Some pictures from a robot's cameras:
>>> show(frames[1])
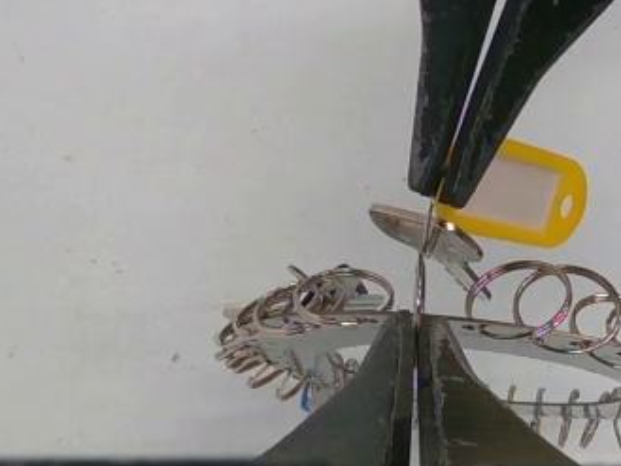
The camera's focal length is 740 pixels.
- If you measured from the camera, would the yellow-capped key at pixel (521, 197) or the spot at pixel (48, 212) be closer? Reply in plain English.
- The yellow-capped key at pixel (521, 197) is in front.
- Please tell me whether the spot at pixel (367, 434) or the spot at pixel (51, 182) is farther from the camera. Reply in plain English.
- I'd go with the spot at pixel (51, 182).
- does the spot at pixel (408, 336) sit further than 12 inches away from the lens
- Nope
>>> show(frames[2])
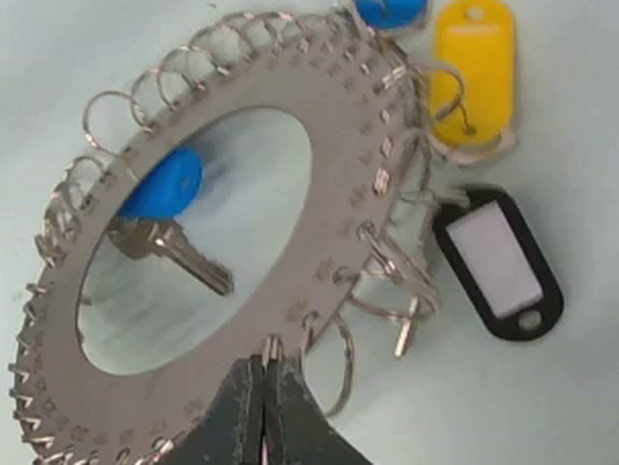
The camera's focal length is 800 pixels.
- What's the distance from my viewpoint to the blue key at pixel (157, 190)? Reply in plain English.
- Looks like 9.9 inches.
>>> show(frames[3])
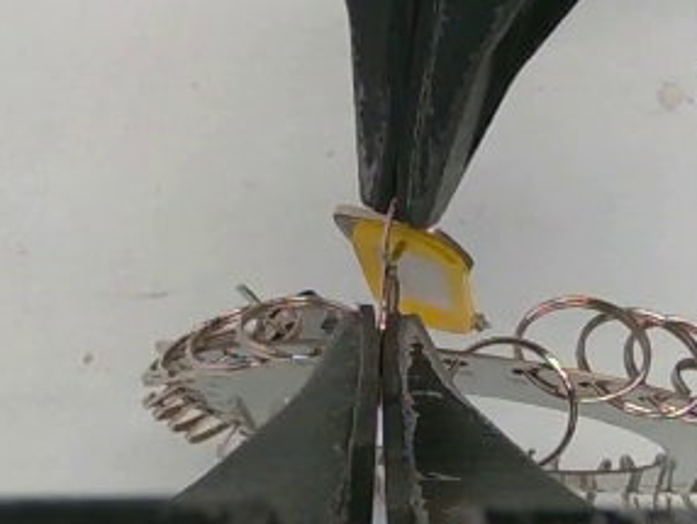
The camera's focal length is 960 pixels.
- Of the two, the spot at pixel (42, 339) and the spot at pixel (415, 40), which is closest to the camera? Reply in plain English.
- Pretty sure it's the spot at pixel (415, 40).
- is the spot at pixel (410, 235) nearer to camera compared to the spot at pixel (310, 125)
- Yep
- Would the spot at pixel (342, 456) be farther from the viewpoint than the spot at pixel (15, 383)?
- Nope
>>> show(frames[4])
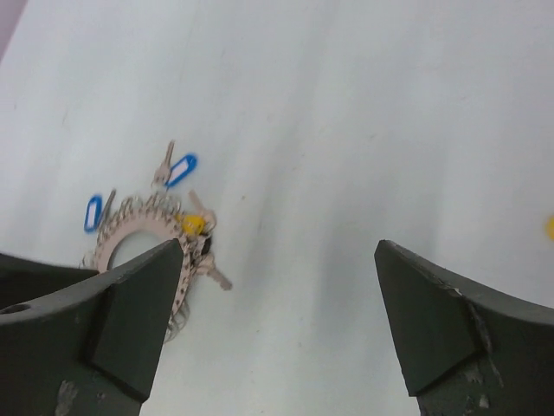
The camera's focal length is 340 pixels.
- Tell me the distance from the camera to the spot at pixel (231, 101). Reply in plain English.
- Its depth is about 14.7 inches.
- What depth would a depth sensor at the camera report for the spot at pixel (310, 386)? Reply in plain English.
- 10.5 inches from the camera.
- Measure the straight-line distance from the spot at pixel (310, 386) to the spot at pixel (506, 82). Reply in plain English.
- My estimate is 11.4 inches.
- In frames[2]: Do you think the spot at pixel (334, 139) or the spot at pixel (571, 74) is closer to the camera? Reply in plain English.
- That's the spot at pixel (334, 139).
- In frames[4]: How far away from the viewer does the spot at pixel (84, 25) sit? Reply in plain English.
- It's roughly 21.0 inches from the lens.
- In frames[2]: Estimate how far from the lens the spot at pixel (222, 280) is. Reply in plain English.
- Roughly 10.0 inches from the viewpoint.
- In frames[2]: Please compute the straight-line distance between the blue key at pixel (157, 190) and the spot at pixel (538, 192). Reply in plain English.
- Roughly 4.5 inches in a straight line.
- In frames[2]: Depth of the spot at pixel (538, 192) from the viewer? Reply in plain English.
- 8.9 inches from the camera.
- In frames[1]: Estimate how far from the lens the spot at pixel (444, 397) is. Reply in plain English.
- Around 3.9 inches.
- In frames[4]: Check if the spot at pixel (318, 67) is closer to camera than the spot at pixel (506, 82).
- Nope
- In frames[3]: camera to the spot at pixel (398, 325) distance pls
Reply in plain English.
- Estimated at 5.4 inches.
